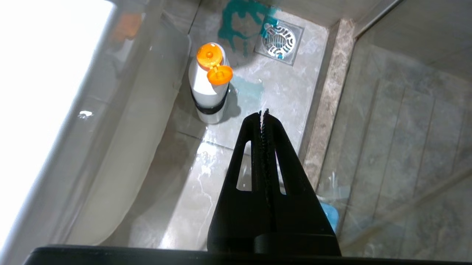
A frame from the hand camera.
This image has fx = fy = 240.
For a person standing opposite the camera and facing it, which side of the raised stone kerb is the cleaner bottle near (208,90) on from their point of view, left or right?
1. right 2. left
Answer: 1
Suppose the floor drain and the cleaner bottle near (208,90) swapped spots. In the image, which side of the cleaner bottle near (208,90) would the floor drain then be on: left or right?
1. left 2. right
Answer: 1
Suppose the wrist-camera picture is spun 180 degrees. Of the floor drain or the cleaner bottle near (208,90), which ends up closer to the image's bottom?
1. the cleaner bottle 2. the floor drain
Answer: 2
